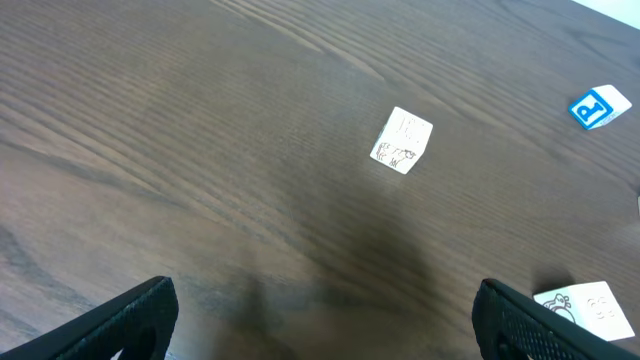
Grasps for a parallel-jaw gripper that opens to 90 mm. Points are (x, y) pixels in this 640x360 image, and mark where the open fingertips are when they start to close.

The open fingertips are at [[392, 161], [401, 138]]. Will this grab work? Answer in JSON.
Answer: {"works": false, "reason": "too_narrow"}

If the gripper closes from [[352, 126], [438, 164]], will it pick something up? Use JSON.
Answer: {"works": true}

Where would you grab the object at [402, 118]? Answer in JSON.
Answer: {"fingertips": [[363, 132], [426, 164]]}

